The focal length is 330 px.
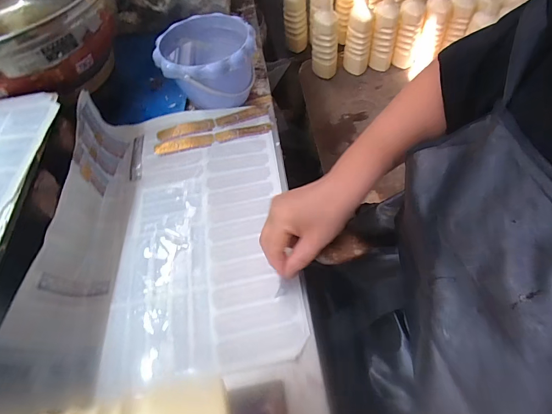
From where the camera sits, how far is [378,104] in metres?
0.927

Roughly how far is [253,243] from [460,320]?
273 mm

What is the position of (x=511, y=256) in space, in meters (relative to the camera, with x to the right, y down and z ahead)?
(0.141, 0.030, 0.190)

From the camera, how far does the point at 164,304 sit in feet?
1.334

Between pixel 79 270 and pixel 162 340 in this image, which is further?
pixel 79 270

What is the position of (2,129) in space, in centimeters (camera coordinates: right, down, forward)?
(-32.0, -9.2, 40.8)

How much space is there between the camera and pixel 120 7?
669mm

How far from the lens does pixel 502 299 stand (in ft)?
0.622

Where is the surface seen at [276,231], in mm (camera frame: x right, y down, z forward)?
(1, 25, 349)

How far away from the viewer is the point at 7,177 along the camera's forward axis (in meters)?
0.368

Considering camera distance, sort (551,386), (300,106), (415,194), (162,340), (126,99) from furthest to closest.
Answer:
(300,106)
(126,99)
(162,340)
(415,194)
(551,386)

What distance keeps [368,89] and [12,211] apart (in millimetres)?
911

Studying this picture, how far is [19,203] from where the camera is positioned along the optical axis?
352 mm

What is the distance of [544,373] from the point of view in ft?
0.567

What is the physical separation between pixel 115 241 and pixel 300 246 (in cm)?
26.7

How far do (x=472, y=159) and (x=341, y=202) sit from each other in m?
0.136

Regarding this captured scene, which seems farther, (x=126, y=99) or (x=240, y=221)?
(x=126, y=99)

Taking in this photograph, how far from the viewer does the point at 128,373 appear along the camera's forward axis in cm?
37.0

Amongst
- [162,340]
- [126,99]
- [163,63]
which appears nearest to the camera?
[162,340]

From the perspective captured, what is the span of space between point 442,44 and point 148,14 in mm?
831

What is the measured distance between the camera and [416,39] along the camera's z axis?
3.048 feet

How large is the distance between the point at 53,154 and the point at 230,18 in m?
0.330

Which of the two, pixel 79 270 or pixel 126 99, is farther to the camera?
pixel 126 99
